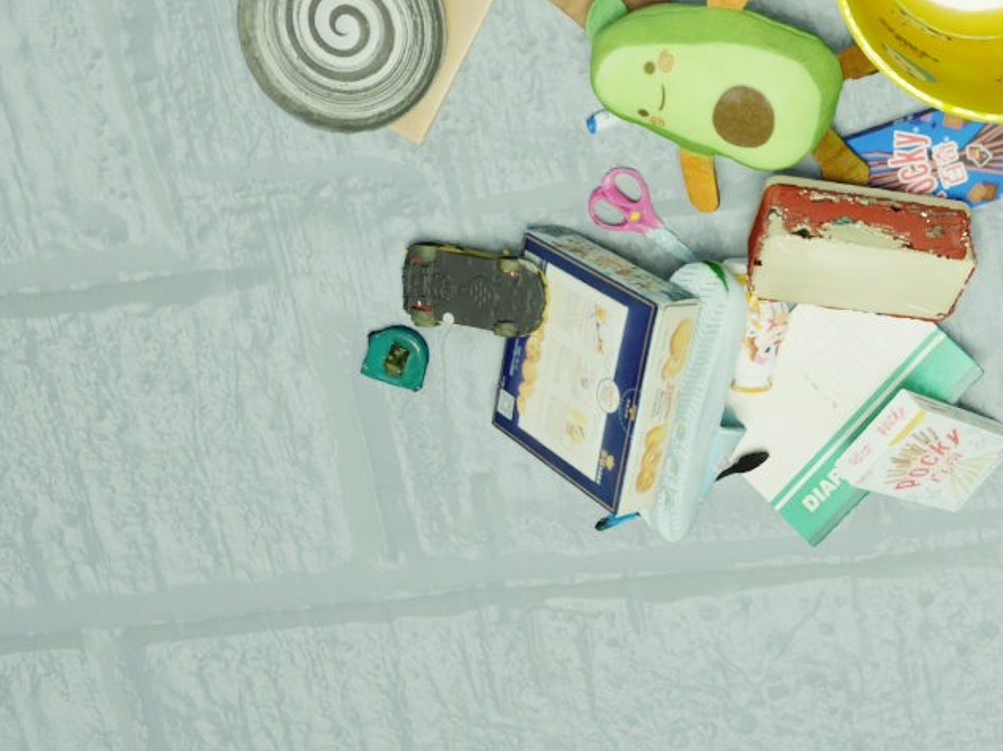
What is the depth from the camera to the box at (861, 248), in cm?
112.4
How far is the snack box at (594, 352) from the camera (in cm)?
117.7
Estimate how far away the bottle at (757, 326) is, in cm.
119.0
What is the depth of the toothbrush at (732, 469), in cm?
124.9
